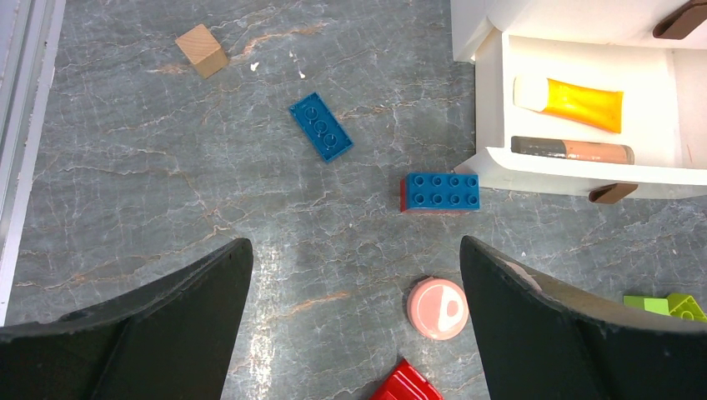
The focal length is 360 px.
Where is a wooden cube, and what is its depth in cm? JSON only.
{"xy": [198, 43], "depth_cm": 32.3}
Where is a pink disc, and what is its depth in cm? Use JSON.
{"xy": [438, 308], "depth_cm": 32.5}
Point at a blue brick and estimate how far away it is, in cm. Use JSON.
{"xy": [325, 132], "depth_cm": 35.1}
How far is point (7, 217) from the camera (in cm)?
31.5
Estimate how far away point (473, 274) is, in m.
0.132
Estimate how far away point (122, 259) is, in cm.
31.9
